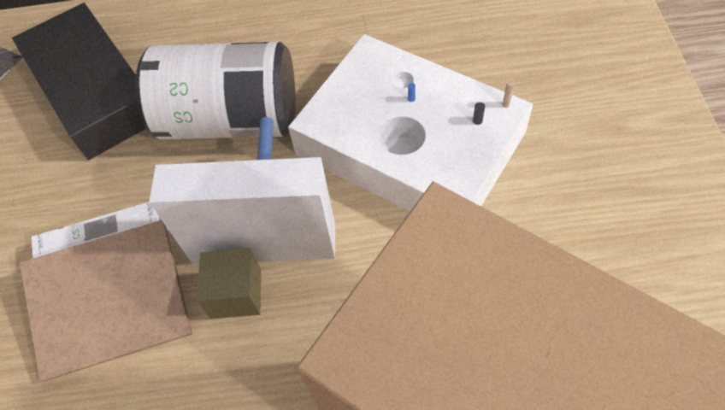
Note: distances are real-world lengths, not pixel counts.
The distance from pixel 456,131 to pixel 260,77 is 15.0 cm.
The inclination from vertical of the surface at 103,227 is 90°.
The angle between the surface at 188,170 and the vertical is 90°.
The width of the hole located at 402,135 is 3.5 cm.
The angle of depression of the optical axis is 60°.
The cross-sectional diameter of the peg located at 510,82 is 0.6 cm.
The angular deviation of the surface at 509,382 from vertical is 90°.
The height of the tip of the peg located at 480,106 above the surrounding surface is 1.8 cm.
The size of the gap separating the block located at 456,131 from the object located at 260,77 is 0.4 cm.
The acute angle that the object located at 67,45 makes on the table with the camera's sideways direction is 55°.
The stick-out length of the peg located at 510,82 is 2.6 cm.
